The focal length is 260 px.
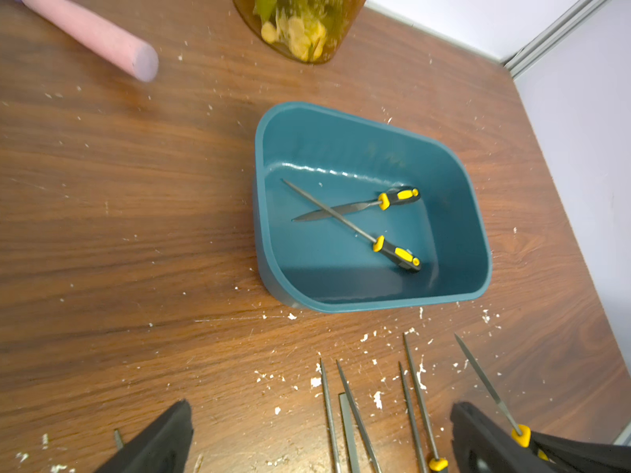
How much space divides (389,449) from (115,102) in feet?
1.224

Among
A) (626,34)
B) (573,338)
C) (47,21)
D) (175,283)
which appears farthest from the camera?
(626,34)

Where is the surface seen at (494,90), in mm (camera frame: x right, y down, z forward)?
(383, -289, 588)

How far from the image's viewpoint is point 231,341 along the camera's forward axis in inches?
8.21

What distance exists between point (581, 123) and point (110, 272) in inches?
32.44

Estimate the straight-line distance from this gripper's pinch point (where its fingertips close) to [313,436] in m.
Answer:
0.156

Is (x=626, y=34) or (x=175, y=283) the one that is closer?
(x=175, y=283)

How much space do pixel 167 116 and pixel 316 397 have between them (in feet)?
0.874

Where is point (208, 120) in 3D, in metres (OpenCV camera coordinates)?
(-0.102, -0.101, 0.262)

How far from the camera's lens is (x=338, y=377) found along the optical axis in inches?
9.30

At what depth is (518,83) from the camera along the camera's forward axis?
650mm

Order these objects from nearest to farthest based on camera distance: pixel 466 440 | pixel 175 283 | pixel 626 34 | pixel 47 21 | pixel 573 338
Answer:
pixel 466 440 < pixel 175 283 < pixel 47 21 < pixel 573 338 < pixel 626 34

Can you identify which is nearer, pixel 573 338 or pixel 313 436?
pixel 313 436

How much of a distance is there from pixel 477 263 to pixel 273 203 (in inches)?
8.85

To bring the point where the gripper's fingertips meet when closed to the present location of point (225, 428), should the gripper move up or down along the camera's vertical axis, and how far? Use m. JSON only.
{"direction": "down", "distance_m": 0.075}

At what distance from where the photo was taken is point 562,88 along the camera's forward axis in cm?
58.4

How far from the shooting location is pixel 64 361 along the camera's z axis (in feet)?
0.540

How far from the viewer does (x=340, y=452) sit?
8.47 inches

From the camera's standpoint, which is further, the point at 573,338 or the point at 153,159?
the point at 573,338

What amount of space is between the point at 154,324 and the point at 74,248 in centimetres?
7.3

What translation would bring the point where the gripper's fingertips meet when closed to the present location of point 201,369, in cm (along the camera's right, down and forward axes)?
(-8.7, 3.6, 10.2)

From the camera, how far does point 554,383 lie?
0.377m

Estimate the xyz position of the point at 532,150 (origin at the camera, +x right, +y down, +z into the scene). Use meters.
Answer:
(0.470, -0.172, 0.585)

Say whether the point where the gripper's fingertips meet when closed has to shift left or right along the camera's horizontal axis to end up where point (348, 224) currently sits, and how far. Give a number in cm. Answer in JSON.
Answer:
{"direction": "right", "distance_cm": 3.4}

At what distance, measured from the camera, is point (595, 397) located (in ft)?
1.356

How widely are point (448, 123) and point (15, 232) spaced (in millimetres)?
539

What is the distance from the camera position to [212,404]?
7.44 inches
